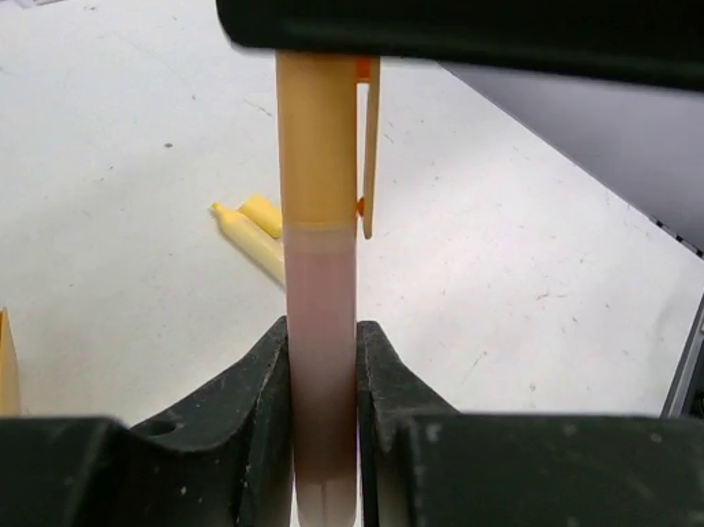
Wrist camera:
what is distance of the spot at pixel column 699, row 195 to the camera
65.8 centimeters
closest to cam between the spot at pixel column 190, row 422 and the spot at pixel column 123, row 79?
The spot at pixel column 190, row 422
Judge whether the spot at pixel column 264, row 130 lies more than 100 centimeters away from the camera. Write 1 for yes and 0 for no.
0
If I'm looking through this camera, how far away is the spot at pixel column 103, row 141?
45.4 centimeters
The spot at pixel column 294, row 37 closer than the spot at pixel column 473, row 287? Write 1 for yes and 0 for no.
1
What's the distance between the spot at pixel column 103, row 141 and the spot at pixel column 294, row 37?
43.4 centimeters
